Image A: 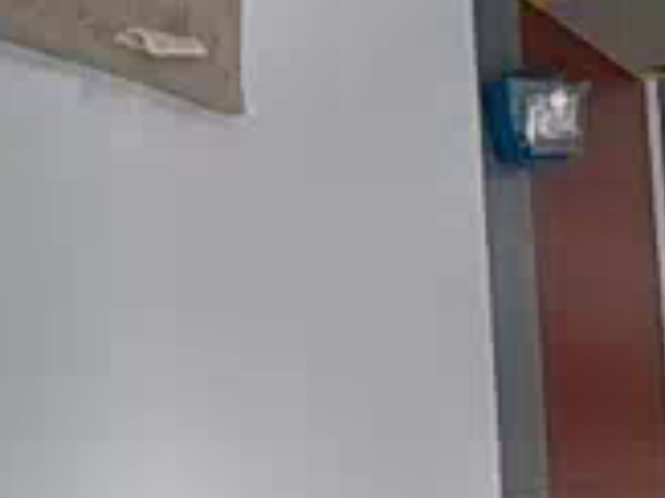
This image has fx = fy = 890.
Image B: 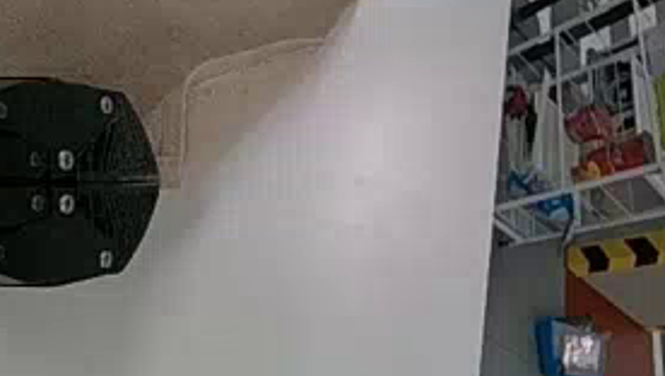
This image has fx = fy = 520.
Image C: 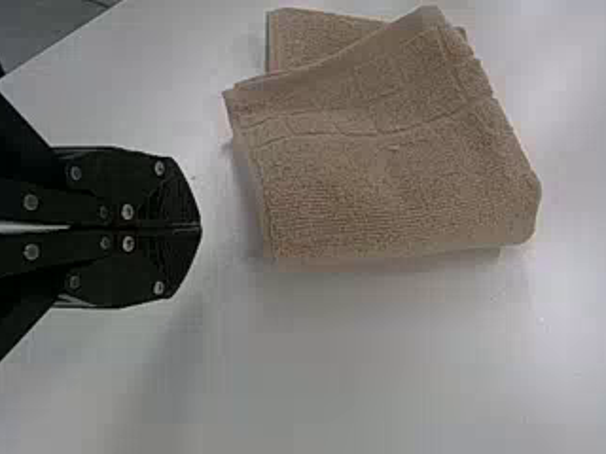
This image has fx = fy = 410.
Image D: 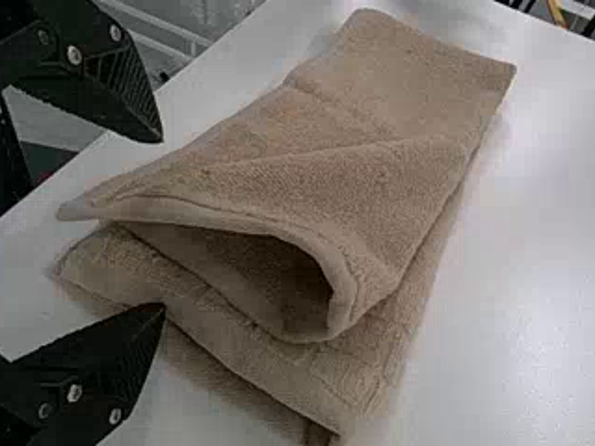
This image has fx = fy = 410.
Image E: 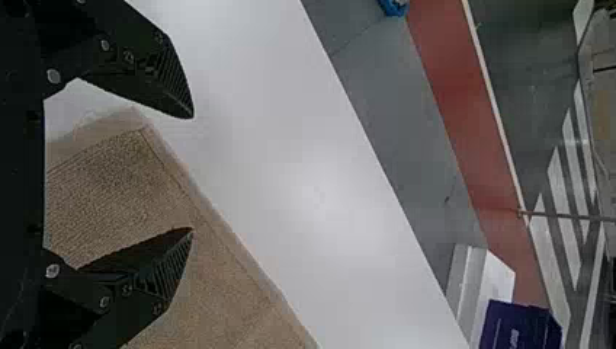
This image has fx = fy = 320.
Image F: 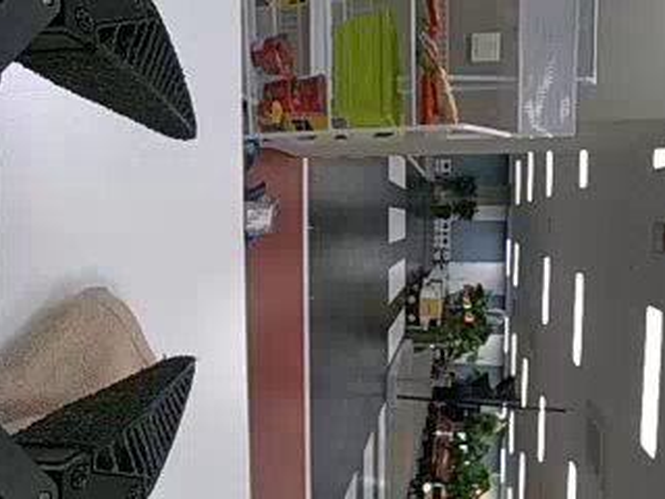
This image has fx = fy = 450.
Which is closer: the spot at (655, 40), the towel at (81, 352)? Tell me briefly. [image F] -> It looks like the towel at (81, 352) is nearer.
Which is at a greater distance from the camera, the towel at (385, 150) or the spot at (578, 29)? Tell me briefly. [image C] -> The spot at (578, 29), it's more distant.
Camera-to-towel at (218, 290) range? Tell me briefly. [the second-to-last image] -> The camera is 0.248 meters from the towel at (218, 290).
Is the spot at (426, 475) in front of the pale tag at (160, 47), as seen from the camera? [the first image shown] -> Nope.
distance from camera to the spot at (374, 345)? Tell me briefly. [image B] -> I'd say 0.377 meters.
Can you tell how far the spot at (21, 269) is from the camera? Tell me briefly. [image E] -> 0.092 meters.
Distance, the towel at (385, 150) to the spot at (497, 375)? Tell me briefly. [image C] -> Best guess: 0.160 meters.
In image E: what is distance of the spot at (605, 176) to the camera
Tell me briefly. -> Around 6.035 meters.
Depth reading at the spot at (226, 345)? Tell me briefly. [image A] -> About 0.375 meters from the camera.
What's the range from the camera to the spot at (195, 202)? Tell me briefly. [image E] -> Somewhere near 0.237 meters.
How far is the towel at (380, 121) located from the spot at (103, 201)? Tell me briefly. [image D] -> Around 0.218 meters, point to point.
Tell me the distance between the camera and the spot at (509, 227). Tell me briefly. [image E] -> Depth: 2.901 meters.
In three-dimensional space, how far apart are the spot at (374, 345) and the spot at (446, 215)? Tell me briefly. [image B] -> Best guess: 0.149 meters.
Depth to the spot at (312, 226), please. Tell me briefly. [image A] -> Roughly 0.431 meters.
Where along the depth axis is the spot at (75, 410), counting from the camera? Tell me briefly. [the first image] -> That's 0.313 meters.
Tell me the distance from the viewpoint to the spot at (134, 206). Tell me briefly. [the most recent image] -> About 0.383 meters from the camera.
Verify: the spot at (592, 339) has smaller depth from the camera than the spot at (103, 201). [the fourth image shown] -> Nope.
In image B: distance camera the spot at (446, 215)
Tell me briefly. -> It's 0.472 meters away.
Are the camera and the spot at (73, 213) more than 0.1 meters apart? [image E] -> Yep.
